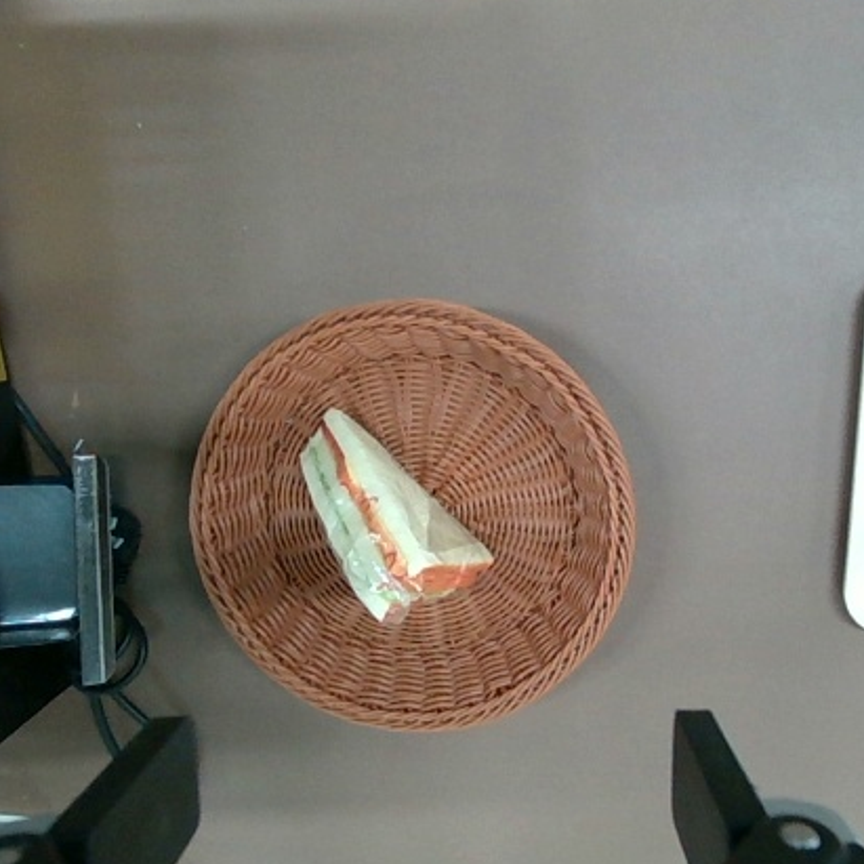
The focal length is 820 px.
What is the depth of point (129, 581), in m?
0.607
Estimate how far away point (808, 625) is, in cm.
60.6
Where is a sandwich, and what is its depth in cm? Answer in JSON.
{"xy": [385, 524], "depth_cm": 48.9}
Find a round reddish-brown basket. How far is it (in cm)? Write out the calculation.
Location: (537, 629)
Edge pixels: (190, 516), (633, 516)
Apparent span = 633 - 190 = 443 px
True span ≈ 29.2 cm
Distance from the camera = focal length * true span / apparent span = 820 * 29.2 / 443 = 54.0 cm
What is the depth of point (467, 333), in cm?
51.0
